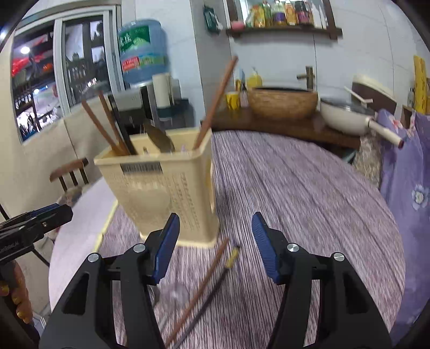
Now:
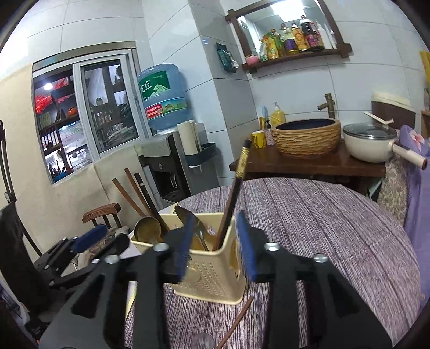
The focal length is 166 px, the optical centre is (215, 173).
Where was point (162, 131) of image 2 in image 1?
[136, 85]
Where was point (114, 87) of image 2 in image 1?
[93, 43]
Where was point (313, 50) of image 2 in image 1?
[302, 26]
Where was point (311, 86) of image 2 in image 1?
[293, 58]
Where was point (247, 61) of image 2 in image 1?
[232, 26]
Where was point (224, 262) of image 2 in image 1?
[199, 176]
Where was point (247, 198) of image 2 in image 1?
[218, 147]
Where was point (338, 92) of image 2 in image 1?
[320, 68]
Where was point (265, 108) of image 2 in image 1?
[243, 72]
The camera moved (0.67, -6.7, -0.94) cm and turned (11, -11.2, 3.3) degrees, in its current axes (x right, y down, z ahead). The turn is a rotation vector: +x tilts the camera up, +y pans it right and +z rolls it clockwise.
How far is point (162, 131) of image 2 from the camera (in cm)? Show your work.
In image 1: (136, 85)
Lens distortion: too large to triangulate
Estimated depth ≈ 90.5 cm
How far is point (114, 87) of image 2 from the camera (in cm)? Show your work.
In image 1: (93, 43)
Lens distortion: too large to triangulate
Estimated depth ≈ 88.1 cm
